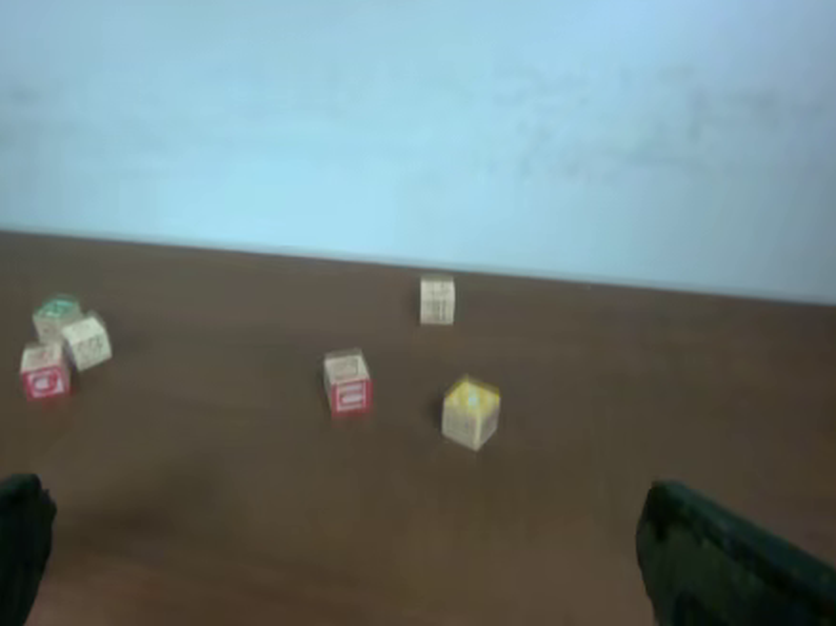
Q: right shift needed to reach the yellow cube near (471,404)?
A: Yep
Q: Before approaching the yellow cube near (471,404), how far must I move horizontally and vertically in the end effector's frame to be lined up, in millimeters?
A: 89 millimeters right, 186 millimeters down
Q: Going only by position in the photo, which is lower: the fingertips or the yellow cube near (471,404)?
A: The fingertips
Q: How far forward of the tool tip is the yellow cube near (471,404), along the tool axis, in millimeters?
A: Around 285 millimeters
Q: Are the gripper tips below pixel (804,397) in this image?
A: Yep
